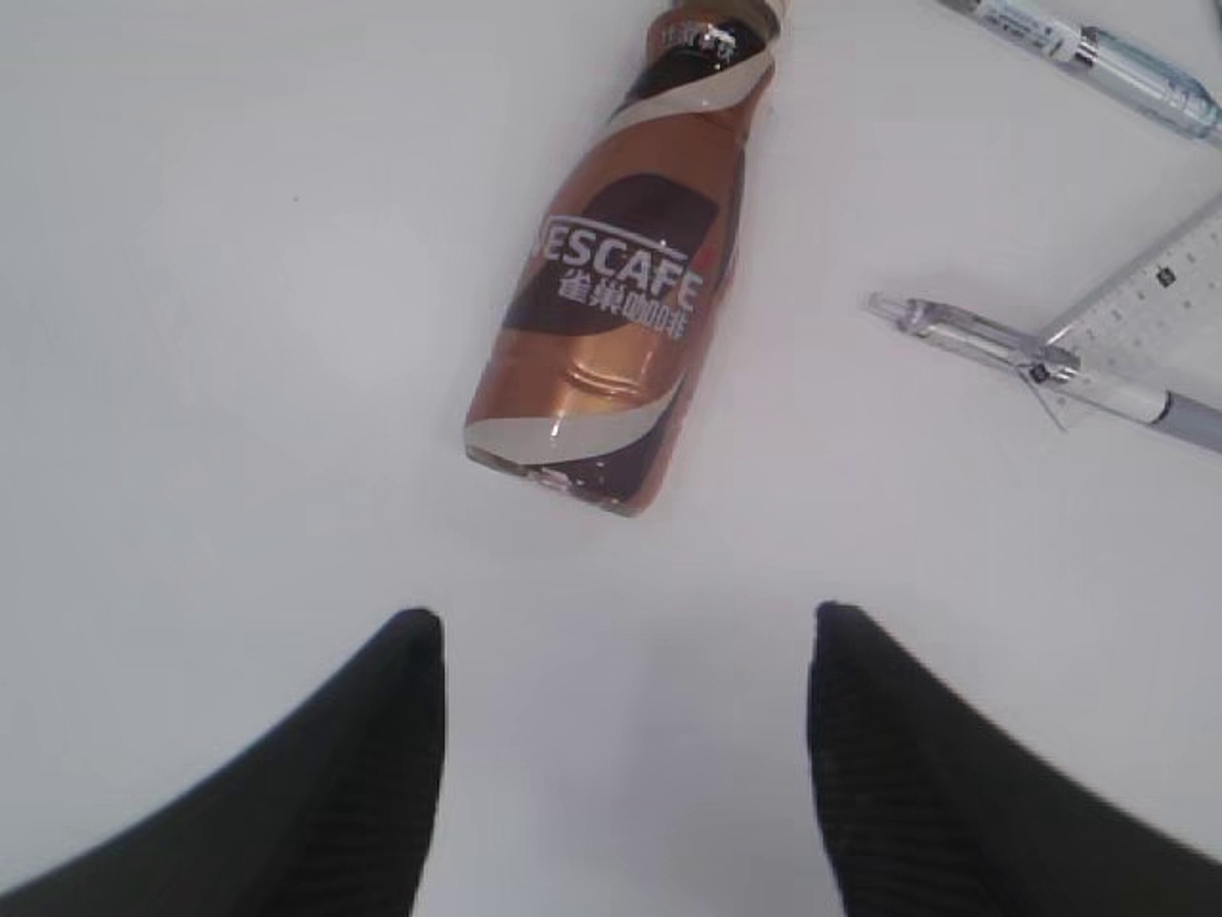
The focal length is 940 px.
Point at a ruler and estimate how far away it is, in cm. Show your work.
Position in the image: (1131, 325)
Endpoints: (1130, 265), (1188, 339)
Size in the image = sqrt((1188 - 1130)**2 + (339 - 265)**2) = 94 px
True size ~ 3.1 cm
Distance from the camera = focal length * true size / size in the image = 940 * 3.1 / 94 = 31.0 cm
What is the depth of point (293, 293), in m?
0.296
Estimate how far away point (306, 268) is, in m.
0.296
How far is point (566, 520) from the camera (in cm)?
29.6
